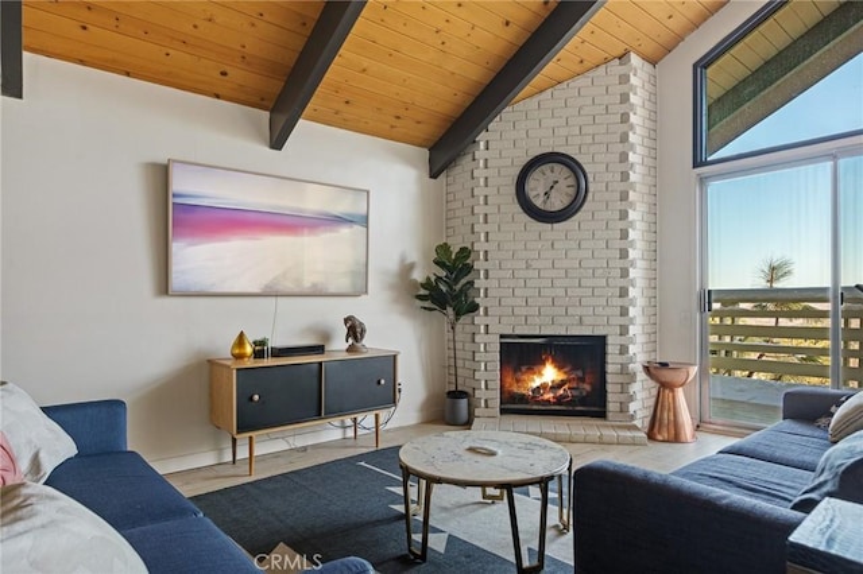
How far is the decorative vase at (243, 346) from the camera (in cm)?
333.2
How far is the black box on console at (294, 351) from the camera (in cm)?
356.2
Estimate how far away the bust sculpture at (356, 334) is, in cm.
394.7
